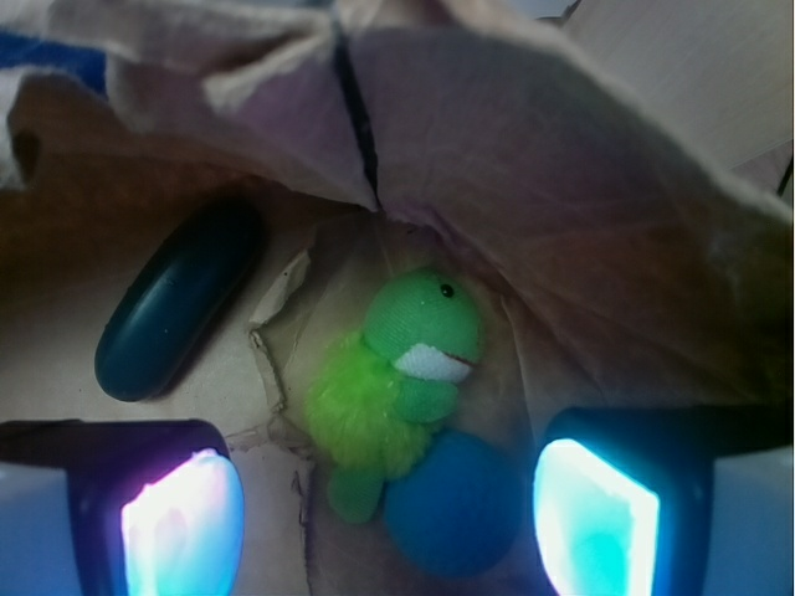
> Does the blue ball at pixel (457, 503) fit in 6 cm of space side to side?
yes
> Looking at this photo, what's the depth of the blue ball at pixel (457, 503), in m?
The camera is 0.109 m from the blue ball at pixel (457, 503).
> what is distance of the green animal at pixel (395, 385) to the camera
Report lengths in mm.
About 107 mm.
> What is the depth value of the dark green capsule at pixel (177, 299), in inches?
Somewhere near 4.8 in.
